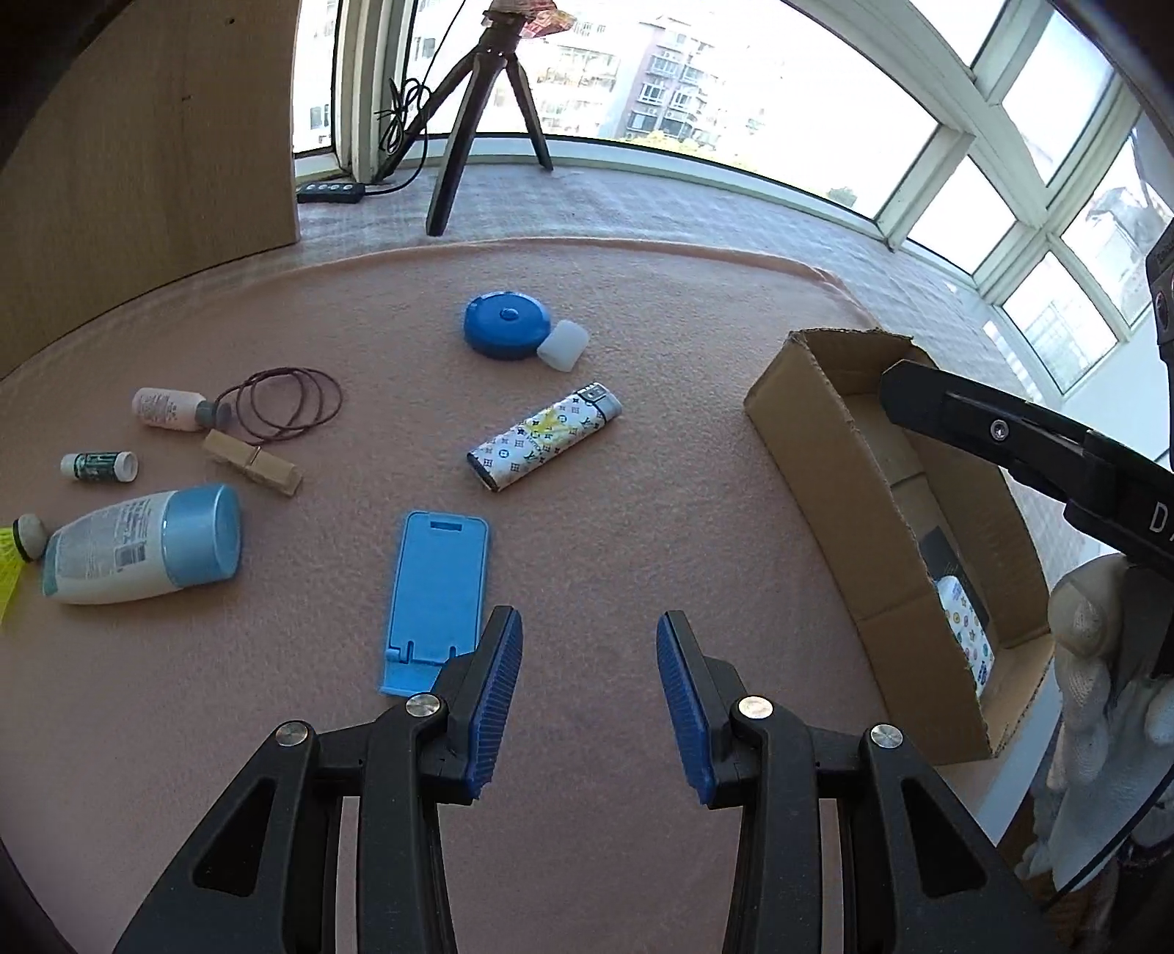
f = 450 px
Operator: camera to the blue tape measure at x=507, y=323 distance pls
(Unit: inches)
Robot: Somewhere near 9.2 inches.
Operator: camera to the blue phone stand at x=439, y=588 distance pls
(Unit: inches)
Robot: Somewhere near 6.7 inches.
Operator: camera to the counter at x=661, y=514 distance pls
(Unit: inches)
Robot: Somewhere near 8.5 inches.
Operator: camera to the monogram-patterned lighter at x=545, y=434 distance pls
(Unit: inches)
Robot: Somewhere near 8.2 inches.
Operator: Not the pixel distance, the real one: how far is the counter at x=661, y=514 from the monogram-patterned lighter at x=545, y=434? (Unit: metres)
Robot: Estimated: 0.067 metres.
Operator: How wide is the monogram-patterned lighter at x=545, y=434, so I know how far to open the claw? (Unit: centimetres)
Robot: It measures about 2.2 centimetres.
